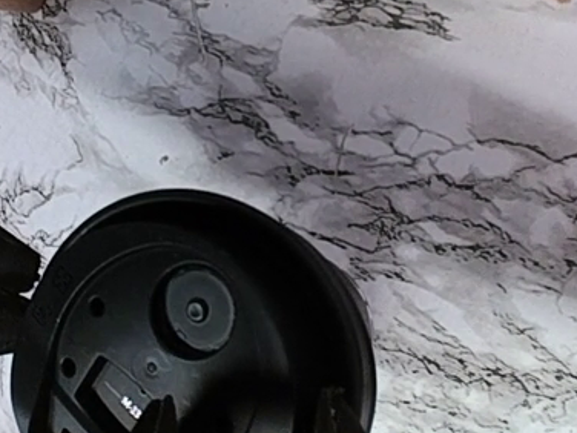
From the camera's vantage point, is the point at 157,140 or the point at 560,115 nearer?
the point at 560,115

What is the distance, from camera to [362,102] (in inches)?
8.75

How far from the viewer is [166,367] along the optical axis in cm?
10.4

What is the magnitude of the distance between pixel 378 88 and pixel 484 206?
67 mm

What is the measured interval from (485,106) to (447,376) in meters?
0.110

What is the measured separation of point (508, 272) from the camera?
0.650ft

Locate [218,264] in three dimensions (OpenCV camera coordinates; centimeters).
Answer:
(-1.3, 0.9, 10.3)

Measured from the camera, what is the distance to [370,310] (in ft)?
0.697

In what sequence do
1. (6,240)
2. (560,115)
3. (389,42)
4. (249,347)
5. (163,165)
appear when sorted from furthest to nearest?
(163,165) → (389,42) → (560,115) → (6,240) → (249,347)

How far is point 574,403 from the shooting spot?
0.184m

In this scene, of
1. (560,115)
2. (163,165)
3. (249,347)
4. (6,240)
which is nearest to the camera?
(249,347)

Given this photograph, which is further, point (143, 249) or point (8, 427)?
point (8, 427)

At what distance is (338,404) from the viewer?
0.092 meters

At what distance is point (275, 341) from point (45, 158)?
22.5 centimetres

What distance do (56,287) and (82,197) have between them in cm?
15.7

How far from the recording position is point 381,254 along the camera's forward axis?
8.42 inches

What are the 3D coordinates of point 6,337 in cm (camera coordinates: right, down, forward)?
(-7.1, 3.3, 12.0)

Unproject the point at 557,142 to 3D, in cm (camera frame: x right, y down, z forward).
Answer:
(11.0, -2.7, 19.6)

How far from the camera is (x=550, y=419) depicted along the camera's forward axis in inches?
7.33

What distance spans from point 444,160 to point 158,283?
5.58 inches

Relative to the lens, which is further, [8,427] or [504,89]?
[8,427]

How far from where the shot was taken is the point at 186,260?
0.345 feet
